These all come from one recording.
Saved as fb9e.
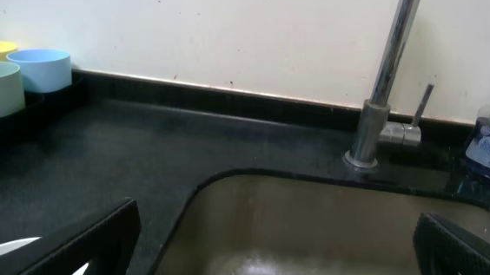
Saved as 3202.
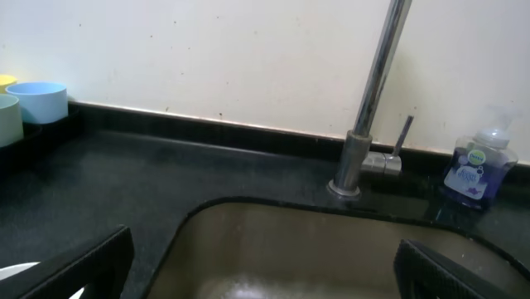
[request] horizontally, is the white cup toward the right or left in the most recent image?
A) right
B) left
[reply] B)
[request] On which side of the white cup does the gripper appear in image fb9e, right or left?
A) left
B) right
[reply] B)
